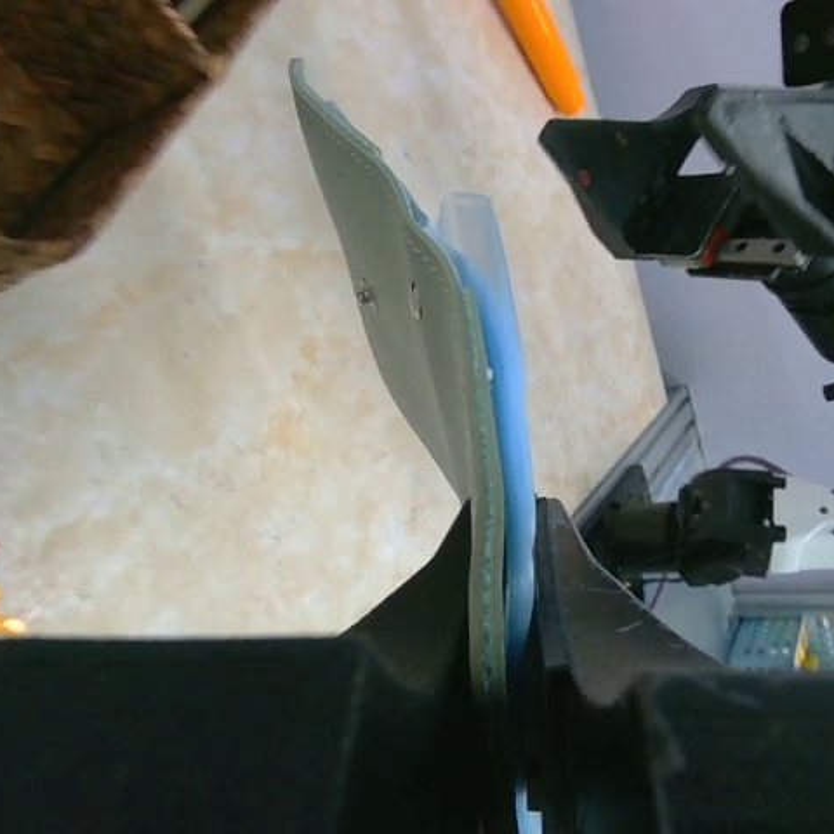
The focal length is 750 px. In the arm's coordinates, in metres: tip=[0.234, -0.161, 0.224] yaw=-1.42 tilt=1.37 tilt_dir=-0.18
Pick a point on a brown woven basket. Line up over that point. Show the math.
Brown woven basket: at (91, 70)
Going straight down, the gripper lands at: (7, 575)
Offset right in the picture ≈ -0.024 m, after correcting for the viewing angle (in raw pixels, the point is right of the landing spot)
Offset up in the picture ≈ 0.180 m
Picture right, in the arm's axes = (cos(yaw), sin(yaw)) = (cos(-1.42), sin(-1.42)) = (0.150, -0.989)
Picture up, in the arm's axes = (-sin(yaw), cos(yaw)) = (0.989, 0.150)
Move = offset right · picture right + offset up · picture up = -0.024 · (0.150, -0.989) + 0.180 · (0.989, 0.150) = (0.174, 0.051) m
New position = tip + move = (0.234, -0.161) + (0.174, 0.051) = (0.408, -0.110) m
Distance to move = √(0.174² + 0.051²) = 0.181 m
Lined up before the move (within 0.02 m)? 0.181 ≥ 0.02, so no
